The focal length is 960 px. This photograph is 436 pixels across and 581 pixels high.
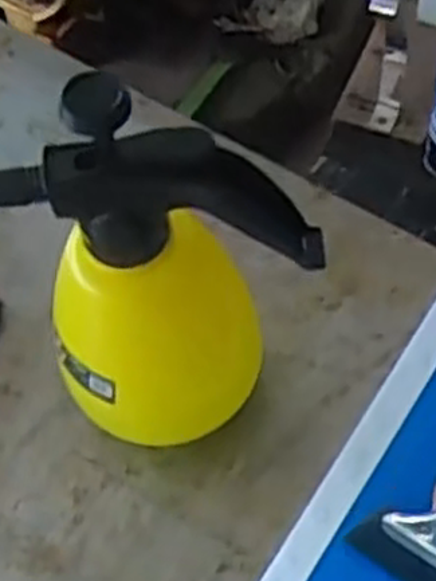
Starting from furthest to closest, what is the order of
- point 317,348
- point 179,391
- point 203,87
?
1. point 203,87
2. point 317,348
3. point 179,391

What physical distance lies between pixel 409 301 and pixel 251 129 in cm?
99.7

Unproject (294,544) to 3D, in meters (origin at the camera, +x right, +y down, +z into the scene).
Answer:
(0.052, 0.174, 0.643)

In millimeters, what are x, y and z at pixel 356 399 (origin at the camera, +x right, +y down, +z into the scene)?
(103, 81, 711)

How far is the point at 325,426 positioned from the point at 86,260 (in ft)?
0.808

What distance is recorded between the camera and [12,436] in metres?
0.711

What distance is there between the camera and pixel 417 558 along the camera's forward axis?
1.969ft

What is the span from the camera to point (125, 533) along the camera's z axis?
2.201ft

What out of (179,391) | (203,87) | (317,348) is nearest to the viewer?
(179,391)

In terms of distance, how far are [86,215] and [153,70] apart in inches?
47.08

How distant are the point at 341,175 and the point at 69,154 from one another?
0.553 m

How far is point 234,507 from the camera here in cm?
68.2

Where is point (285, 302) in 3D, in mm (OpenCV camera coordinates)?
(52, 10, 751)

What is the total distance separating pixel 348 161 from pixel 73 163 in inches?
21.80

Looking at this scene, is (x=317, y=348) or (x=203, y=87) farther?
(x=203, y=87)

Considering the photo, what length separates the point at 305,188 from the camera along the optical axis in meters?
0.789

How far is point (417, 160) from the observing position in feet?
3.326

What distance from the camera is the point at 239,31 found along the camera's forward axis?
5.478 feet

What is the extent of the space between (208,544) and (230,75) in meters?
1.089

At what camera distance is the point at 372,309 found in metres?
0.740

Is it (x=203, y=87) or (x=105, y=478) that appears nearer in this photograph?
(x=105, y=478)

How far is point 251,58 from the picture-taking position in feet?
5.379
